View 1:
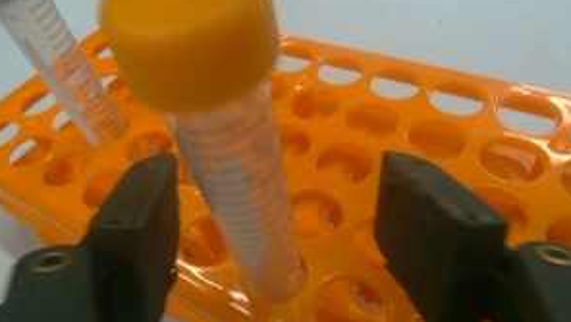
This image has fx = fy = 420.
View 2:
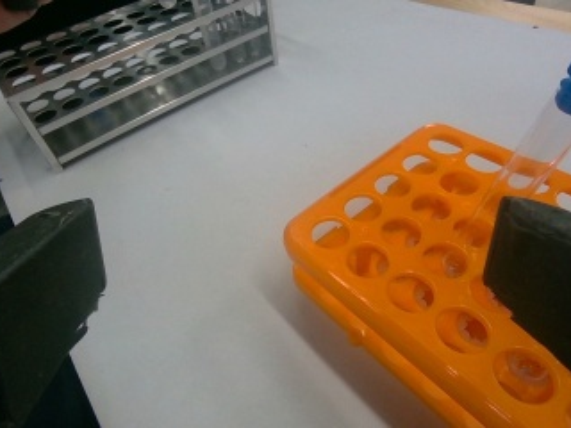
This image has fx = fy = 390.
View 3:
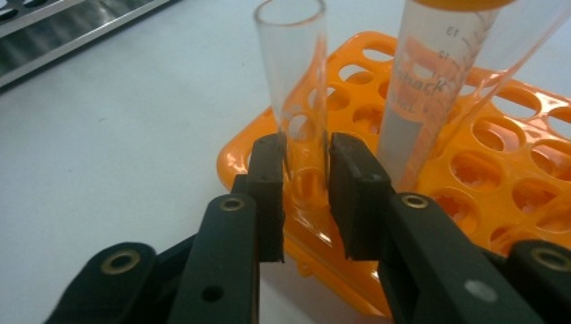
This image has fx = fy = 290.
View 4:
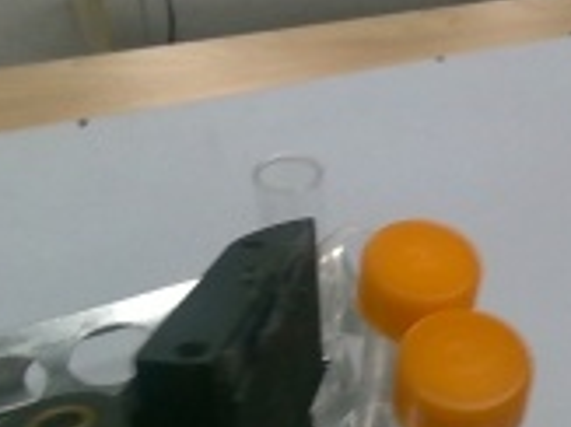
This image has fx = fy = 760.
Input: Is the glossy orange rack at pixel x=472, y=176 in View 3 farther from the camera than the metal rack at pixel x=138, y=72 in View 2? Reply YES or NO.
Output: NO
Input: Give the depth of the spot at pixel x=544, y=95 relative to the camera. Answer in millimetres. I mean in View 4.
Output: Approximately 421 millimeters
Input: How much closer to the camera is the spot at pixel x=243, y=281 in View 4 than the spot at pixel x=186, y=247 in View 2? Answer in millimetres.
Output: 162 millimeters
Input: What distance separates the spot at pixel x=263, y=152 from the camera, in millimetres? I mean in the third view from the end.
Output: Approximately 310 millimeters
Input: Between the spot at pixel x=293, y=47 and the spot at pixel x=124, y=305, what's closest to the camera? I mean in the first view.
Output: The spot at pixel x=124, y=305
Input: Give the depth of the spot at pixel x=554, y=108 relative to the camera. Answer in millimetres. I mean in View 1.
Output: Approximately 148 millimeters
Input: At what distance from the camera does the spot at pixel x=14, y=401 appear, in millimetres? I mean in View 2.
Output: Approximately 56 millimeters
